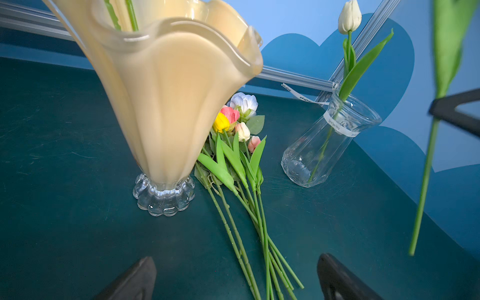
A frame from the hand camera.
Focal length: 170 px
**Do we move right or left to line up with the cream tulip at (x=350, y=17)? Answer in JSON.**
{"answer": "right"}

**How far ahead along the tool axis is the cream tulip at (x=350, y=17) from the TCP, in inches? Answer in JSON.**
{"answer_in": 11.0}

